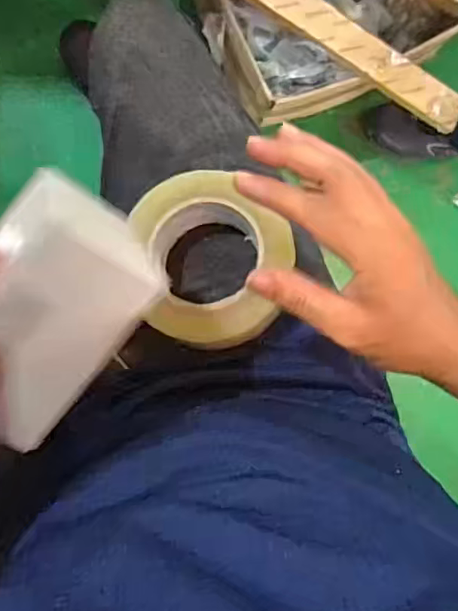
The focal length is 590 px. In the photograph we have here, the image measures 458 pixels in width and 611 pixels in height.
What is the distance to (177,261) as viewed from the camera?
47.5 centimetres

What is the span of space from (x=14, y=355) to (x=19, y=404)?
0.03m

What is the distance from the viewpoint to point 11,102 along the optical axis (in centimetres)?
109.0

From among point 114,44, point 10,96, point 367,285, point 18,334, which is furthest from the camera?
point 10,96

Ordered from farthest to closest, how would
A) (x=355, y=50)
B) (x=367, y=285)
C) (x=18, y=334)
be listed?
(x=355, y=50)
(x=367, y=285)
(x=18, y=334)

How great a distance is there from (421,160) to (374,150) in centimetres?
10.0

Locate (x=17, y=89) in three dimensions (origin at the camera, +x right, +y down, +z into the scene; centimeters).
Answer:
(-39.2, -40.2, 108.7)

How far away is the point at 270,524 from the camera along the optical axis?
29.8 cm

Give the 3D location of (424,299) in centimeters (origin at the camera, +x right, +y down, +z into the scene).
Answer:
(11.2, -0.4, 33.8)

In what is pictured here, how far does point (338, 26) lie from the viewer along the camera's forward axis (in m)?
0.93

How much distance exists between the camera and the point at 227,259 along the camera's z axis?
1.585 feet

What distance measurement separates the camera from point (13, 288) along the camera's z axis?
273 mm

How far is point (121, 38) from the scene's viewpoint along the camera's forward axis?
1.774ft

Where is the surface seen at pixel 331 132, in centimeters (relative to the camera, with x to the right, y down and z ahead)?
(20.3, -34.1, 114.4)

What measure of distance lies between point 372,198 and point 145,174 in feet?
0.75

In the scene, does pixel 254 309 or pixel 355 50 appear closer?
pixel 254 309

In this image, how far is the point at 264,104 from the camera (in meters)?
1.00

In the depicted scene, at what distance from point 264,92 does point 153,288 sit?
0.77 meters

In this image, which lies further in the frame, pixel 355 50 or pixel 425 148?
pixel 425 148

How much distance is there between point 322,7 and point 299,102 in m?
0.15

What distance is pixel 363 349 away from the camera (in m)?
0.35

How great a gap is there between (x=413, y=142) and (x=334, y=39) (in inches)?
12.81

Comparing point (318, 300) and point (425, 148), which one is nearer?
point (318, 300)
